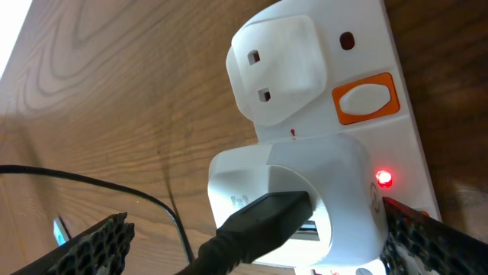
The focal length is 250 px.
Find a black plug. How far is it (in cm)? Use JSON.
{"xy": [258, 228], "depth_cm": 5.9}
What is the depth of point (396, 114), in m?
0.092
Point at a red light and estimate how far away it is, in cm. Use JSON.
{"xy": [383, 176], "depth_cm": 9.5}
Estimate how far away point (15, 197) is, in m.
0.766
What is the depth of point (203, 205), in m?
0.203
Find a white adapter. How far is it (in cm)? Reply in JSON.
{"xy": [314, 69], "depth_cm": 9.9}
